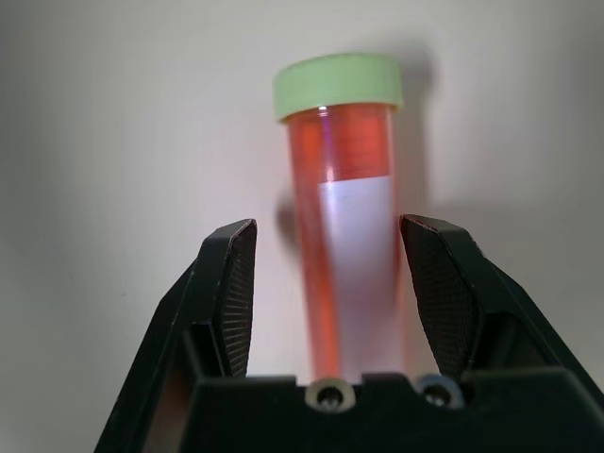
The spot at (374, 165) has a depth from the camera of 92 millimetres.
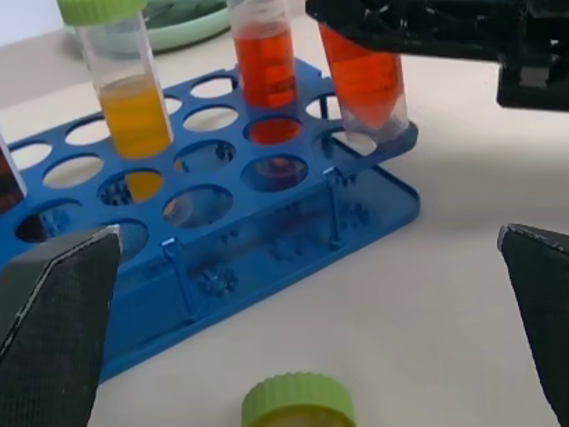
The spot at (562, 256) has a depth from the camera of 84 millimetres.
